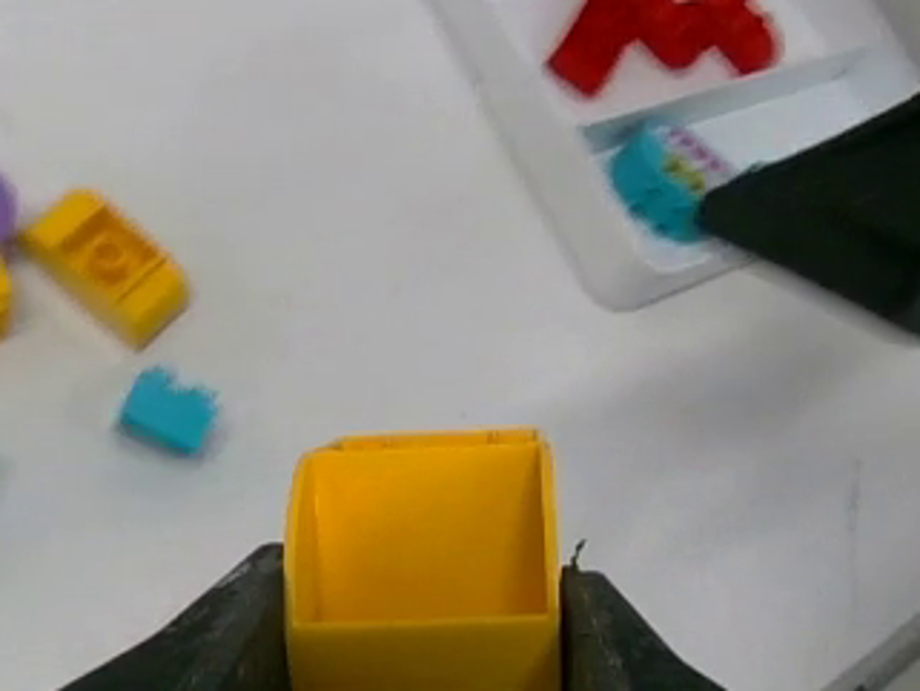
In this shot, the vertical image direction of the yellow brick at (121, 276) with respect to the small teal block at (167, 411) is up.
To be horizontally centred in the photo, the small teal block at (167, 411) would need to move right.
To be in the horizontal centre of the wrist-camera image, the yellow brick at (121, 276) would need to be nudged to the right.
